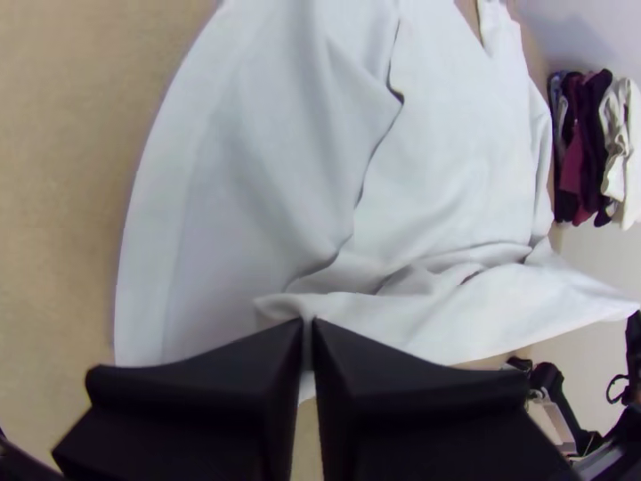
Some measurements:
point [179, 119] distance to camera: 4.9 inches
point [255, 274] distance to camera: 6.5 inches
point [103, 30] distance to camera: 3.6 inches
